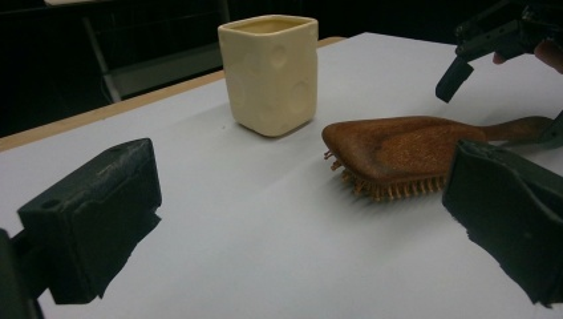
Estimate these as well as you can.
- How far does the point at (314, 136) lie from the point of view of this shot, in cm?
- ~32.3 centimeters
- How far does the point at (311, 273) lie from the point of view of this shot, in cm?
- ~18.4 centimeters
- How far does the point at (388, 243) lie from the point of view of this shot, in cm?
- ~20.0 centimeters
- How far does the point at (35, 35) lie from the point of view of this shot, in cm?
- ~121.4 centimeters
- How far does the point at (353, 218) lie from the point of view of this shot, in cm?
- ~22.0 centimeters
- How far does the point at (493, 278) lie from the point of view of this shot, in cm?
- ~17.5 centimeters
